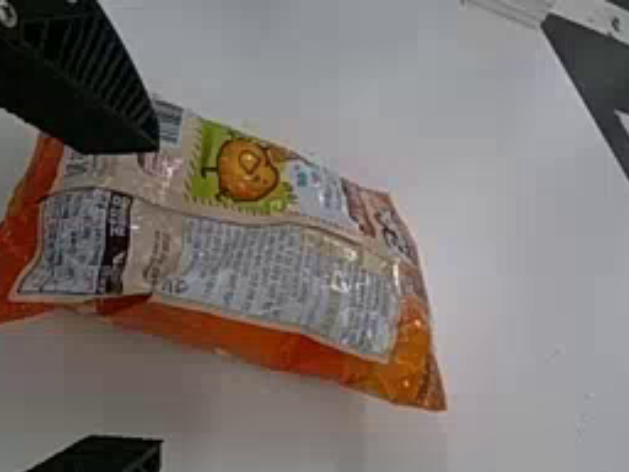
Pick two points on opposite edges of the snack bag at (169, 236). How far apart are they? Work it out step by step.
Actual size ≈ 20.0 cm
Edges: (7, 213), (420, 274)
Size in the image = √((420 - 7)² + (274 - 213)²) = 417 px
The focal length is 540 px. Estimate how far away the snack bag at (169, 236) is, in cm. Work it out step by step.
Depth = focal length · actual size / size in the image = 540 · 20.0 / 417 = 25.9 cm
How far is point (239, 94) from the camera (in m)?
0.41
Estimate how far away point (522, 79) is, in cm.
62.8
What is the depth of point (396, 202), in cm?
41.0
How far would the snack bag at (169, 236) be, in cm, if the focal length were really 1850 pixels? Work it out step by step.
Depth = focal length · actual size / size in the image = 1850 · 20.0 / 417 = 88.7 cm
